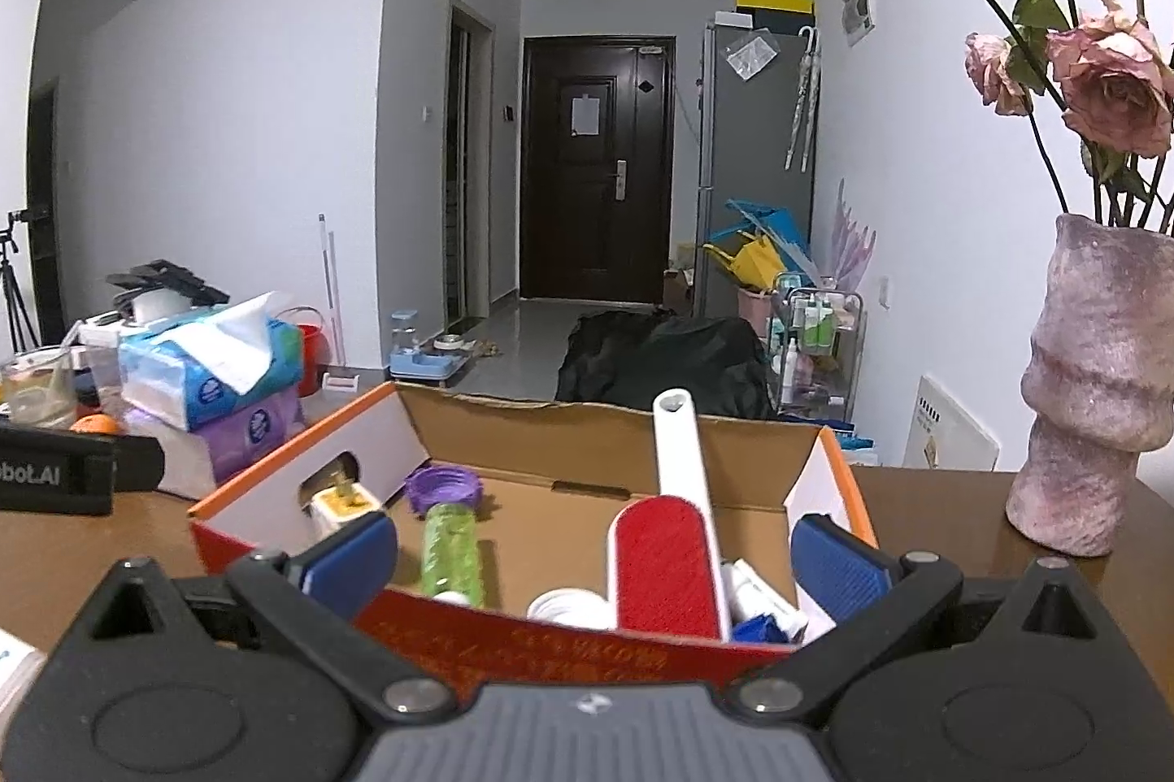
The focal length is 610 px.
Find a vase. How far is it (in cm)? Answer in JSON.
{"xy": [1102, 380], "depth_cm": 29.3}
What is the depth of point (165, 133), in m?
2.50
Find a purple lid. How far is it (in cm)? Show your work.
Location: (442, 484)
Edges: (406, 493), (481, 485)
Size in pixels = √((481 − 406)² + (493 − 485)²) = 75 px
True size ≈ 5.2 cm
Depth = focal length × true size ÷ size in pixels = 610 × 5.2 ÷ 75 = 42.3 cm
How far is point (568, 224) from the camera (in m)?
4.59
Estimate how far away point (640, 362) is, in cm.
147.3
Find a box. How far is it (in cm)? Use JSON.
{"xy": [560, 469], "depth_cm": 44.3}
